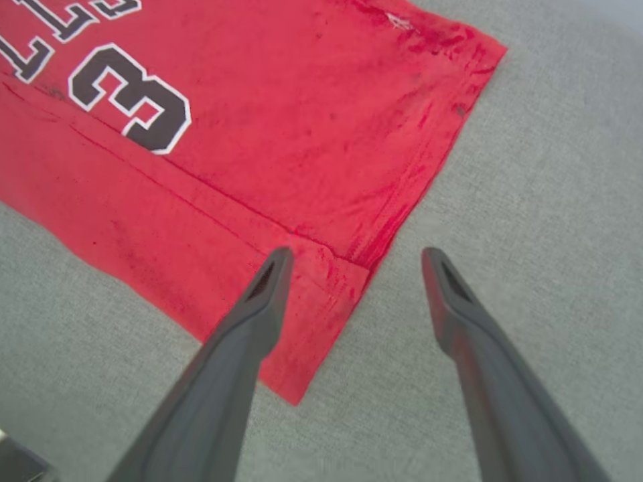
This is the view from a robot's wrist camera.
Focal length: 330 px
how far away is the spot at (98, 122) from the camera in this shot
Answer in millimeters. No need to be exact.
211
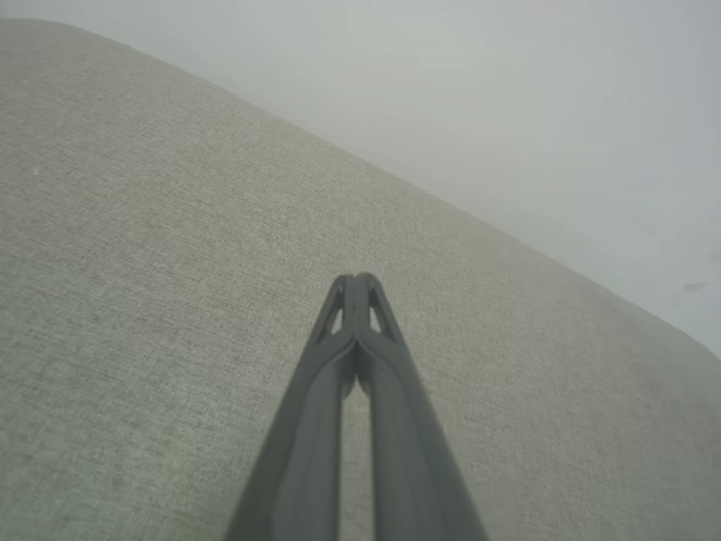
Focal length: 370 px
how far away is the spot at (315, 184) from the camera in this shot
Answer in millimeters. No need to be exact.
335
